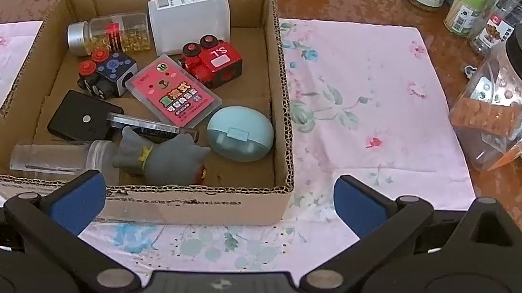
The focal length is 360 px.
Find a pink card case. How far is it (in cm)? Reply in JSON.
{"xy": [175, 97], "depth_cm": 33.5}
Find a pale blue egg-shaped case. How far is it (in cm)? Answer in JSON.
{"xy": [240, 133], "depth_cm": 30.3}
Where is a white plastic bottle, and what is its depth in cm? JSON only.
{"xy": [187, 19], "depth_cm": 36.0}
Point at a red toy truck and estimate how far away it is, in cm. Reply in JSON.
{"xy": [215, 63], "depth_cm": 35.1}
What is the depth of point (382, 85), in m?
0.39
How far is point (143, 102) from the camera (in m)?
0.34
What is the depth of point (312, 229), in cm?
28.7
